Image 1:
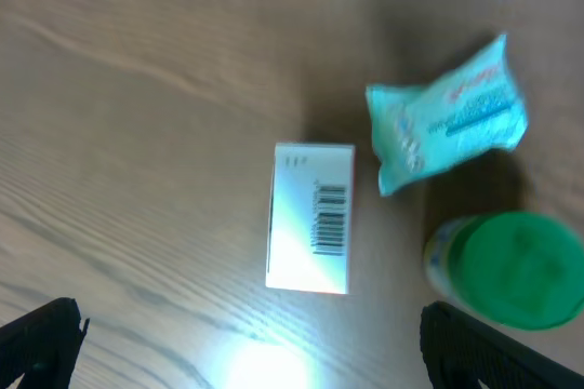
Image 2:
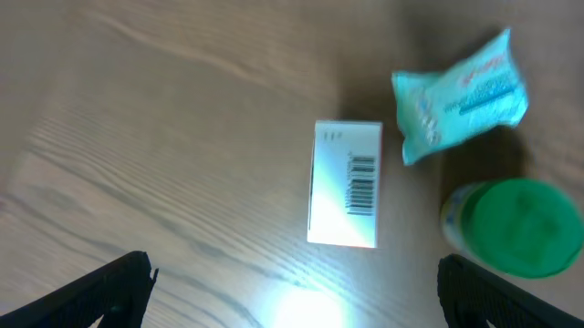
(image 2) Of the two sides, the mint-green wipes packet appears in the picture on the right.
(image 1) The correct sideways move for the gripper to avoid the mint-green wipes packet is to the left.
